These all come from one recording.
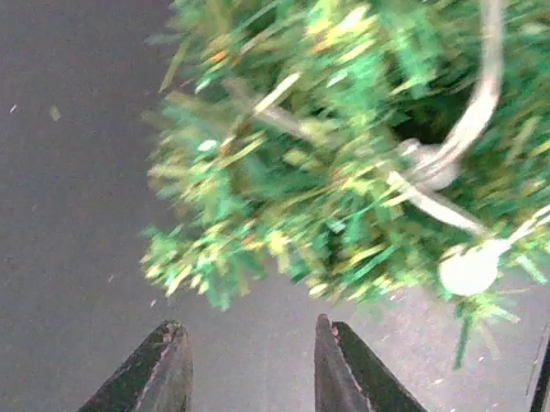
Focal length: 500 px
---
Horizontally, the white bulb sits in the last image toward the right.
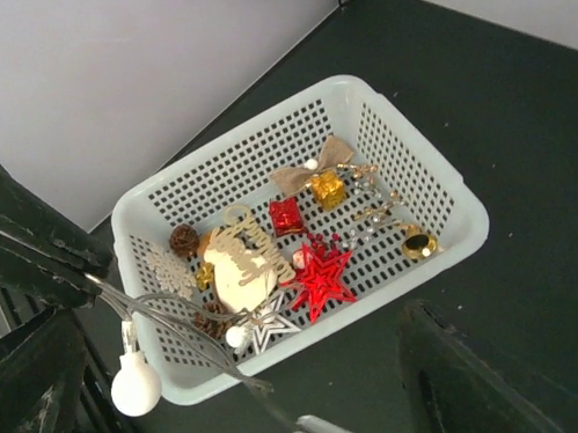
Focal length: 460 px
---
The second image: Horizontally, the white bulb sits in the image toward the left.
